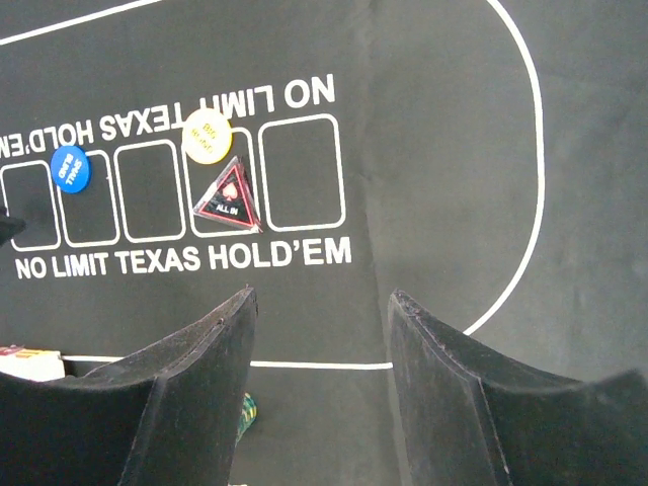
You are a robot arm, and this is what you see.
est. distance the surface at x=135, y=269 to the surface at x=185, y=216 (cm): 8
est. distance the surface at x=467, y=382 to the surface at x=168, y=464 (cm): 5
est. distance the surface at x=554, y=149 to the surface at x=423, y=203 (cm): 10
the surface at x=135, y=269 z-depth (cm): 40
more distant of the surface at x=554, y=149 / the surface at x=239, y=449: surface at x=239, y=449
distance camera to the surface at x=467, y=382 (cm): 7
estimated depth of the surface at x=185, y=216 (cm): 38
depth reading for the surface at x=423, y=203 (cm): 32
